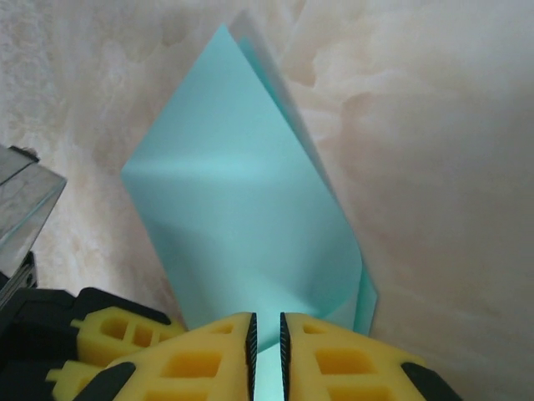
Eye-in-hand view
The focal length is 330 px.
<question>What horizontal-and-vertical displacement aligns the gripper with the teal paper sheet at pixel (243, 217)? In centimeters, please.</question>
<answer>Left 0.9 cm, then up 1.7 cm</answer>
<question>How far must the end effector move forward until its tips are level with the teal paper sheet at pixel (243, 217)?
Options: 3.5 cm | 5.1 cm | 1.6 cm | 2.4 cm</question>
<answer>3.5 cm</answer>
